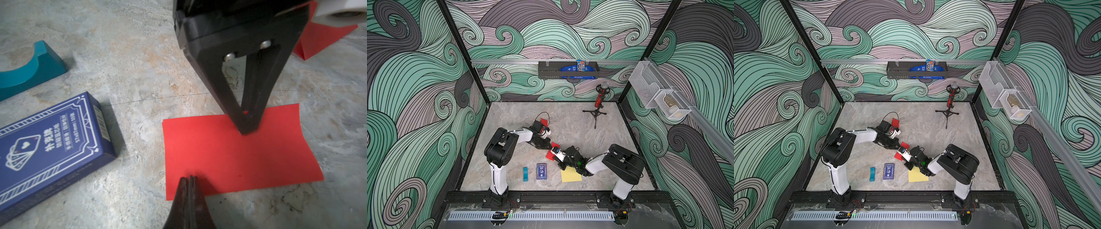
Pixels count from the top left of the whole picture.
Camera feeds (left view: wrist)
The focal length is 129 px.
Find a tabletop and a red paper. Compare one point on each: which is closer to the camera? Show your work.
Tabletop: at (139, 69), depth ≈ 15.3 cm
Red paper: at (238, 158), depth ≈ 10.4 cm
Compare the depths: 10.4 < 15.3
Closer to the camera: red paper
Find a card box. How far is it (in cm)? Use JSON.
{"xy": [49, 142], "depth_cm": 9.3}
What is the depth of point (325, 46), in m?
0.17
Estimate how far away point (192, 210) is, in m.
0.07
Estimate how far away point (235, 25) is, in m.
0.06
